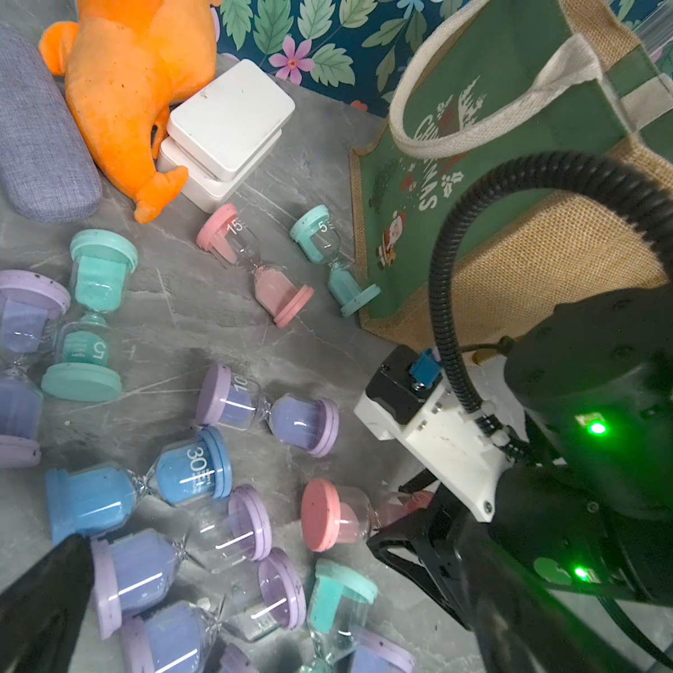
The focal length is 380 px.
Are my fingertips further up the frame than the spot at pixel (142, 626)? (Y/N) Y
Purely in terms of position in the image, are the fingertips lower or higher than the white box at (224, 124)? lower
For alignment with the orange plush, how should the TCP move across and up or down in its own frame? 4.4 inches to the left; 5.3 inches up
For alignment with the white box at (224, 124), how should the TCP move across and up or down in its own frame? 2.0 inches to the left; 3.7 inches up
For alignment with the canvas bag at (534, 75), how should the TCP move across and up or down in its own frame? 6.8 inches to the right; 4.8 inches up
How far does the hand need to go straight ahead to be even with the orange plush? 11.1 inches
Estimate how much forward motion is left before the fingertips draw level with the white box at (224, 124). 12.0 inches
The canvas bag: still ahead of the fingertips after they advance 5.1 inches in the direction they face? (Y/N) Y
